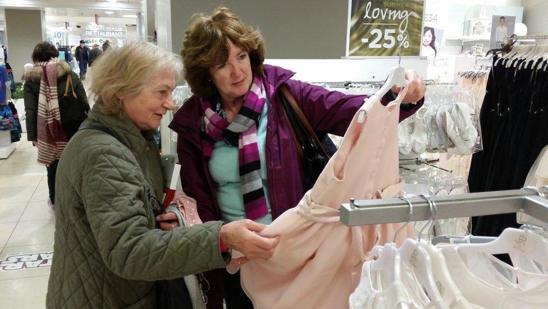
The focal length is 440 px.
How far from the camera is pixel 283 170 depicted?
1531 mm

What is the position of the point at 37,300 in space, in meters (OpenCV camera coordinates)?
(-1.60, 0.98, 2.98)

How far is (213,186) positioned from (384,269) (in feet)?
2.73

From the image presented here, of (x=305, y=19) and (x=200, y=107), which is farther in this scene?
(x=305, y=19)

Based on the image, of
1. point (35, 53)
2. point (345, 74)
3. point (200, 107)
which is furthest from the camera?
point (35, 53)

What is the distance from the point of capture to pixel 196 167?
5.35ft

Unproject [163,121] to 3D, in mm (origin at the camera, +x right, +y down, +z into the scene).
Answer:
(-812, -238, 3236)

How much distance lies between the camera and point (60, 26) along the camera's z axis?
86.5ft

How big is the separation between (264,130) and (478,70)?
2496mm

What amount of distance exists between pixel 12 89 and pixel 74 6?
18.6ft

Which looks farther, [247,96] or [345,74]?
[345,74]

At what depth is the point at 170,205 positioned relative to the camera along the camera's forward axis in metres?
1.49

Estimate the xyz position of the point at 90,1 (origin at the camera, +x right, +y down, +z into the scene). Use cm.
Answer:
(-549, -455, 1320)

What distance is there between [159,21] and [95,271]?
2.22 m

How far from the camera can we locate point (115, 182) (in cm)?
116

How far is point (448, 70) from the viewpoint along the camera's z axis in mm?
6285

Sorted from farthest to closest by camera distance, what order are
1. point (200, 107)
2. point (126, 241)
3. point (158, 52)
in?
point (200, 107) > point (158, 52) > point (126, 241)

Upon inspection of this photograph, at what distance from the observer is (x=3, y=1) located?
12.2 meters

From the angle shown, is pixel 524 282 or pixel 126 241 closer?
pixel 524 282

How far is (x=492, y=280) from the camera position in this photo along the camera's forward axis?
0.95 meters

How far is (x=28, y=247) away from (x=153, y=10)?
2454mm

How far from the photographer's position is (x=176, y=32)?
2.40m

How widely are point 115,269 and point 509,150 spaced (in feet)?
7.12
